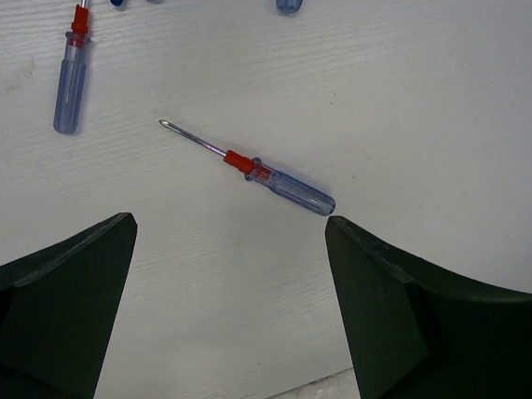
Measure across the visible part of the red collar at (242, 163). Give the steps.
True span ~ 2.3 cm
Opposite edges: (226, 154), (252, 169)
Apparent span = sqrt((252 - 226)**2 + (169 - 154)**2) = 30 px
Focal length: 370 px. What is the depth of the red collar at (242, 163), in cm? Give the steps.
Depth = focal length * true span / apparent span = 370 * 2.3 / 30 = 28.4 cm
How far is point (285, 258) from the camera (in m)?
0.319
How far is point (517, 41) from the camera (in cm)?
32.4
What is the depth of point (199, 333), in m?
0.317
